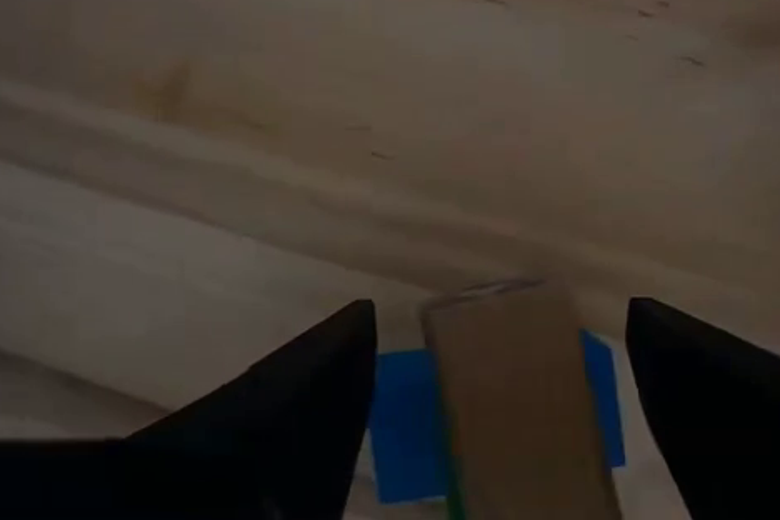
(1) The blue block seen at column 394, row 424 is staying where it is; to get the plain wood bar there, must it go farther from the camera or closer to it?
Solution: farther
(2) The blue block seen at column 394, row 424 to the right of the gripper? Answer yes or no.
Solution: no
